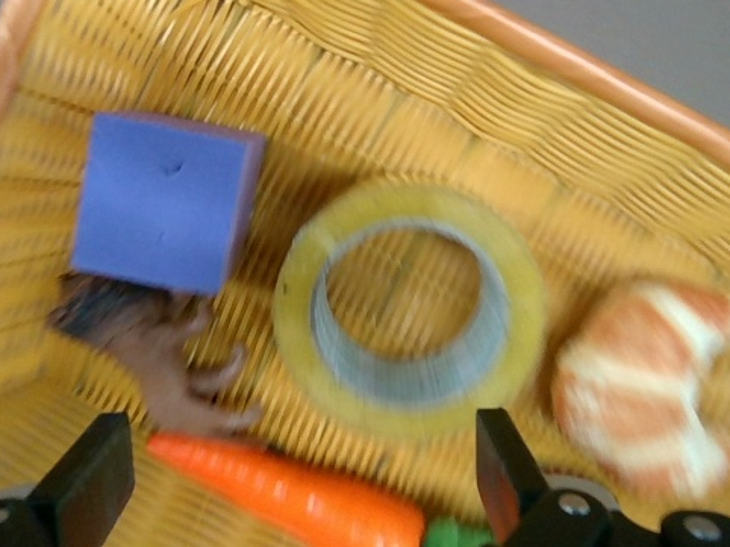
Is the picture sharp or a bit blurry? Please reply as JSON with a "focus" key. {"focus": "a bit blurry"}
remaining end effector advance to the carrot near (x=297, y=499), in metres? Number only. 0.105
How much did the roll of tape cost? Can't tell from a photo.
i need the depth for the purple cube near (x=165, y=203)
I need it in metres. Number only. 0.224
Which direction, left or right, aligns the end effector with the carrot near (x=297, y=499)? left
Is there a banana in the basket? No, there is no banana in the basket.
